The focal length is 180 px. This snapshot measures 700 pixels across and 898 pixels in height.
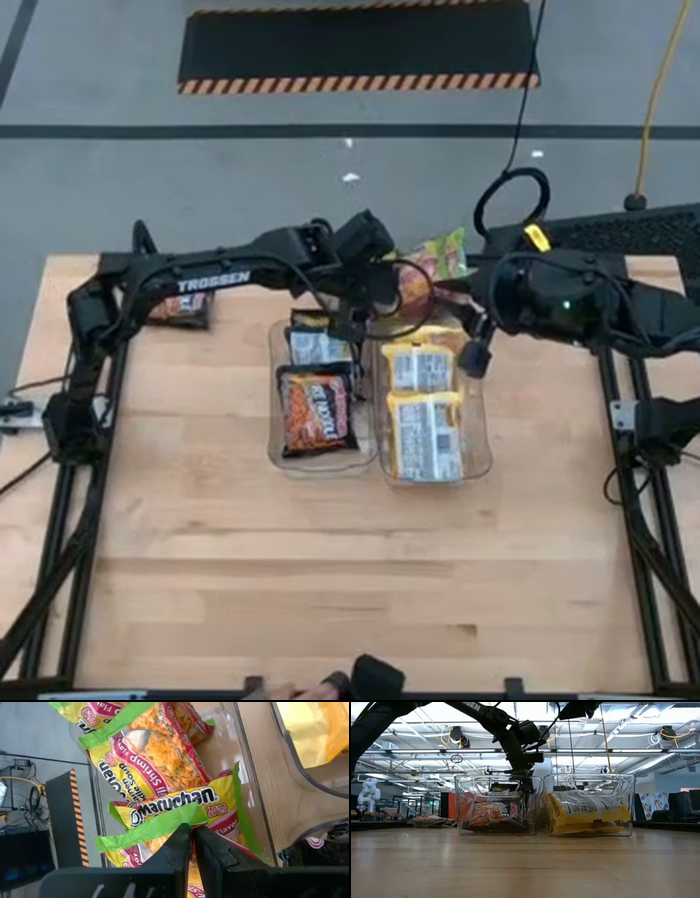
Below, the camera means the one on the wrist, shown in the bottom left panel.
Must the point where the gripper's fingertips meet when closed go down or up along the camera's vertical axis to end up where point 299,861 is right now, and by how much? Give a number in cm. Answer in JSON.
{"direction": "down", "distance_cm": 4.2}

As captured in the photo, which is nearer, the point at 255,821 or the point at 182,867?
the point at 182,867

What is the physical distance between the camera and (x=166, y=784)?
0.168 metres

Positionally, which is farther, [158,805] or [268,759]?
[268,759]

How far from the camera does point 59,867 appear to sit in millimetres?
1812

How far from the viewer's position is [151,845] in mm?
126

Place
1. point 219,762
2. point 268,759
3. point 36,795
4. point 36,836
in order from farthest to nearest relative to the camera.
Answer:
1. point 36,795
2. point 36,836
3. point 219,762
4. point 268,759

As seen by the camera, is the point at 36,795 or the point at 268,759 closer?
the point at 268,759

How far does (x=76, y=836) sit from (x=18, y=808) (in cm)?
112.6

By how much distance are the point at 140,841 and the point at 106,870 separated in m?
0.099

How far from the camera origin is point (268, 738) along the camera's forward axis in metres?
0.193

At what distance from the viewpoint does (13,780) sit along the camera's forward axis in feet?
7.319

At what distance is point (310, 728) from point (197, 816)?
7.5cm

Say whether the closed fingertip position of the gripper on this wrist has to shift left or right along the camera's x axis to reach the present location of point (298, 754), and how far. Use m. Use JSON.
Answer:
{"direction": "right", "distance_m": 0.055}

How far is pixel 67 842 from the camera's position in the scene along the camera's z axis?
174.9cm

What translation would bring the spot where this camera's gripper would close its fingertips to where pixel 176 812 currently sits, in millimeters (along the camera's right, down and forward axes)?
(-10, -12, 3)

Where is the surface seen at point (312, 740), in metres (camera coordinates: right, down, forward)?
(0.071, -0.032, 0.090)

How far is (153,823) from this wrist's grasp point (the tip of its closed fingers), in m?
0.029

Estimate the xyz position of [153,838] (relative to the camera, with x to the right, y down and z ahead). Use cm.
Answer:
(-1.6, 2.6, 12.4)

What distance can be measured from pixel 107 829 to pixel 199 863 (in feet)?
5.015

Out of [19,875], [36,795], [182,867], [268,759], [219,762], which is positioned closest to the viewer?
[182,867]

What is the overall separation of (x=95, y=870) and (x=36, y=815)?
2.533 metres

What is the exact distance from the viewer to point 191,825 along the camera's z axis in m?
0.103

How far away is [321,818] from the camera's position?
170 mm

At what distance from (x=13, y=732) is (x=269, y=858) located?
323.8 cm

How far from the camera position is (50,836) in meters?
1.905

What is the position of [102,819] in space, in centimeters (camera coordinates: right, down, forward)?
(-63.8, 15.4, 152.4)
